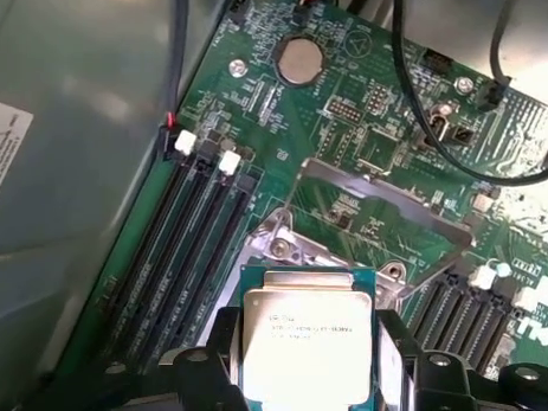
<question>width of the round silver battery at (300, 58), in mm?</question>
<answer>about 19 millimeters</answer>
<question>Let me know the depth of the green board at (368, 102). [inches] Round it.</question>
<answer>about 8 inches</answer>
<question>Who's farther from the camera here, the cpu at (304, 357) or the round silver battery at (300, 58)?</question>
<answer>the round silver battery</answer>
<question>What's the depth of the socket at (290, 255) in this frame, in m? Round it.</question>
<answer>about 0.20 meters</answer>
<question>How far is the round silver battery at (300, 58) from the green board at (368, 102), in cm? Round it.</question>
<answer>about 4 centimeters</answer>
